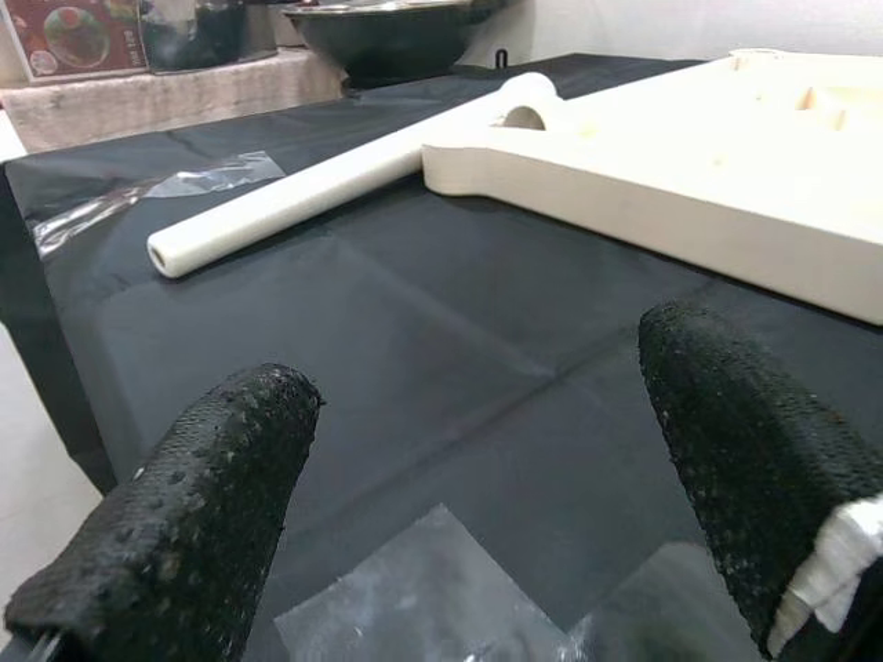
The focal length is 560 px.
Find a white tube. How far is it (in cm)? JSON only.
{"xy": [215, 233], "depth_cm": 31.9}
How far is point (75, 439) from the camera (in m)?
0.716
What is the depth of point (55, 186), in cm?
44.6
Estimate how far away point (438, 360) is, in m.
0.230
